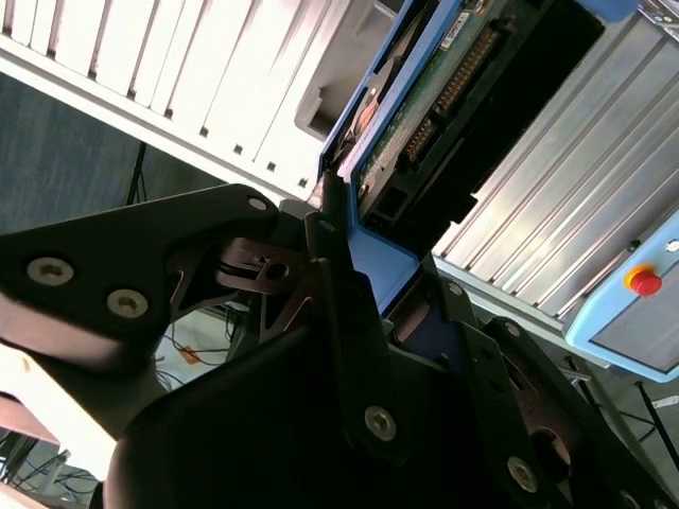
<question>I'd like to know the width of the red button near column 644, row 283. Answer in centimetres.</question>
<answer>roughly 3.2 centimetres</answer>
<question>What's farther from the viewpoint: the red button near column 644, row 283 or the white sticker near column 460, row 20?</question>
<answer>the red button</answer>
